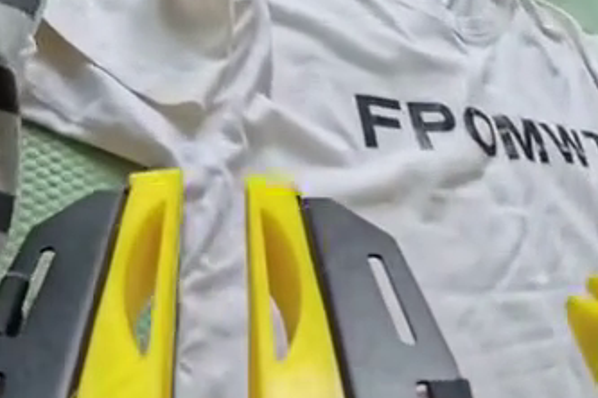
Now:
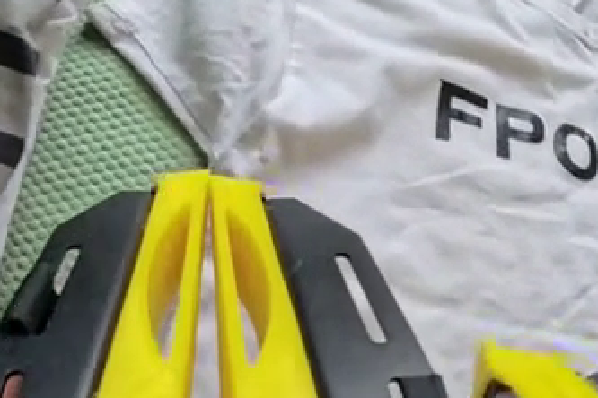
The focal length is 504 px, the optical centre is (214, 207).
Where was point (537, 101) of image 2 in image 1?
[439, 92]
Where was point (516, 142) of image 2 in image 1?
[432, 133]
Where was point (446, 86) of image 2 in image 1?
[360, 96]
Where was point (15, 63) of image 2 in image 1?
[3, 101]
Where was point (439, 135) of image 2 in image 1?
[367, 140]
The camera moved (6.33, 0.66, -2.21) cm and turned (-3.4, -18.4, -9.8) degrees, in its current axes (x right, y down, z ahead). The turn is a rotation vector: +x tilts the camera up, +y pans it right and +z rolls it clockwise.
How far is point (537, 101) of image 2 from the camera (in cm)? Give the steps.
Match in image 1: (439, 92)
Lens distortion: too large to triangulate
Depth by eye ≈ 30.2 cm
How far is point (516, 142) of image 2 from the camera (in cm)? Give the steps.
Match in image 1: (432, 133)
Lens distortion: too large to triangulate
Depth by eye ≈ 28.9 cm
